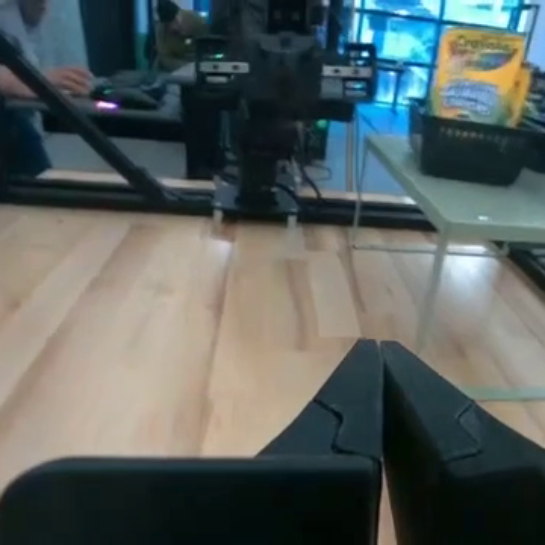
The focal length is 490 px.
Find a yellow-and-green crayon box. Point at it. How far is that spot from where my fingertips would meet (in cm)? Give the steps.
Where the fingertips would meet: at (384, 359), depth ≈ 10.9 cm
Yellow-and-green crayon box: at (482, 53), depth ≈ 43.4 cm
Ahead = object depth - fingertip depth = 43.4 - 10.9 = 32.5 cm
Right of the fingertips ≈ 11.9 cm
Down from the fingertips ≈ -21.6 cm
Total distance = sqrt(ahead^2 + right^2 + down^2) = sqrt(32.5^2 + 11.9^2 + (-21.6)^2) = 40.8 cm
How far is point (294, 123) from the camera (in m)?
0.68
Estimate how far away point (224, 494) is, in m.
0.03
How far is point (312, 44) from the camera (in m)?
0.47
